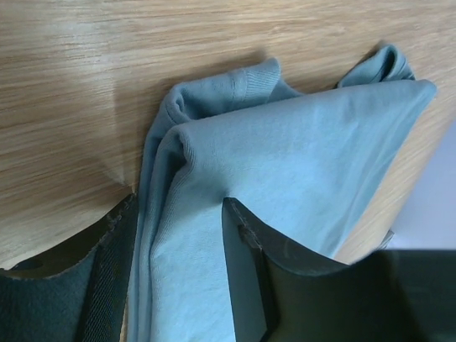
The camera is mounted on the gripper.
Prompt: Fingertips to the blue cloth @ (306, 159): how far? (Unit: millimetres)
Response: Approximately 79 millimetres.

